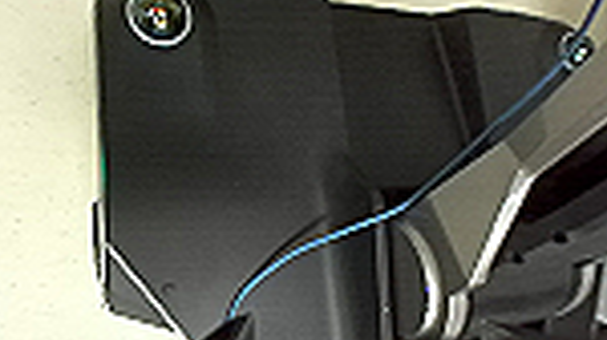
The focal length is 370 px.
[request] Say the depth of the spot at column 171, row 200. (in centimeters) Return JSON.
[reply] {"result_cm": 31.6}
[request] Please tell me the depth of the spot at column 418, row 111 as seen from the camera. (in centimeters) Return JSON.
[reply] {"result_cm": 45.8}
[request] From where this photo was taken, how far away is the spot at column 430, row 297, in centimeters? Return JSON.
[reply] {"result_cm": 28.0}
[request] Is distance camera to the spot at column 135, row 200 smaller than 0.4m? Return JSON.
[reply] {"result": true}
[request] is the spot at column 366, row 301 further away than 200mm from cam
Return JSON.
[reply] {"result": true}
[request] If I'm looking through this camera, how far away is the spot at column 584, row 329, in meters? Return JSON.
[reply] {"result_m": 0.447}
